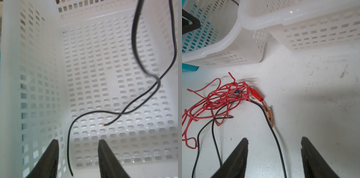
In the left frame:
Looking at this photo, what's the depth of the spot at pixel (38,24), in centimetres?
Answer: 16.0 centimetres from the camera.
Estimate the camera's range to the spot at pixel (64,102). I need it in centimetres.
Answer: That's 18.5 centimetres.
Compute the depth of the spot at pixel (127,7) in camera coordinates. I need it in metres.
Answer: I'd say 0.209 metres.
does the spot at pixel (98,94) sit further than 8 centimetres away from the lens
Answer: Yes
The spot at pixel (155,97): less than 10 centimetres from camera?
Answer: No
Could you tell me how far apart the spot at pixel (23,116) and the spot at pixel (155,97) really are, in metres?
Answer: It comes to 0.203 metres.
